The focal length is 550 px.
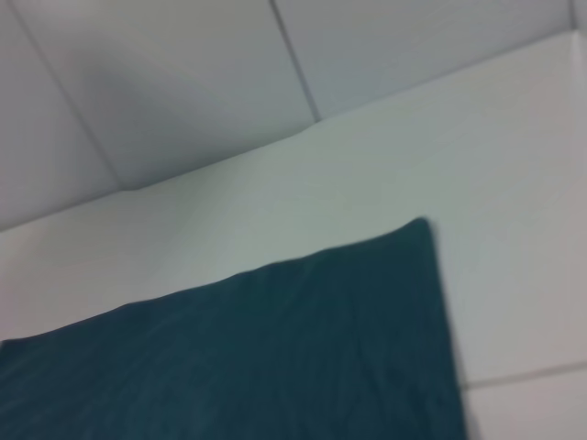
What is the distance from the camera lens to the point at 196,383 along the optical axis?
47.9cm

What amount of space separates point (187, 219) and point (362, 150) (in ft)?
0.872

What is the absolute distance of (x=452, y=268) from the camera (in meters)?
0.478

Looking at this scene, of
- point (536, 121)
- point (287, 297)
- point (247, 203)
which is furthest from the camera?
point (247, 203)

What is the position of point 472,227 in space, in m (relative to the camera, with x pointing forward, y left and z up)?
(0.515, -0.161, -0.005)

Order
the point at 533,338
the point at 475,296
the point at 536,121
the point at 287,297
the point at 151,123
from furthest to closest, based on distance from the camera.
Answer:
the point at 151,123, the point at 536,121, the point at 287,297, the point at 475,296, the point at 533,338

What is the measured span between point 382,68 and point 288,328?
509mm

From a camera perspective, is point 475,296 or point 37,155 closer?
point 475,296

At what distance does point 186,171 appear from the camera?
3.173 feet

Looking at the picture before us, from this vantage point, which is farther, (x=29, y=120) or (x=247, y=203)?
(x=29, y=120)

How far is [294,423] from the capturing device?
398 mm

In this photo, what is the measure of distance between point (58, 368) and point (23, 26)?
0.561 m

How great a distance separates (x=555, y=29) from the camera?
31.35 inches

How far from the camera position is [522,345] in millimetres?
382

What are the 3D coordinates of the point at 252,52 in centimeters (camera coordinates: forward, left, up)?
(83.9, 6.9, 25.6)

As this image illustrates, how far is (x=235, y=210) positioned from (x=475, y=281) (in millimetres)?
388

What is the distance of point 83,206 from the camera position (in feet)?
3.400

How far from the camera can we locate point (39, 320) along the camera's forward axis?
0.712 m

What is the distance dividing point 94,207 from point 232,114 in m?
0.320

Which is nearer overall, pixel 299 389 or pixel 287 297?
pixel 299 389

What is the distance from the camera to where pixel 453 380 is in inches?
14.89

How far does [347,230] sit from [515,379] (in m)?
0.269

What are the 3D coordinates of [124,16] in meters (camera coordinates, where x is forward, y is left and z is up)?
(0.830, 0.258, 0.306)
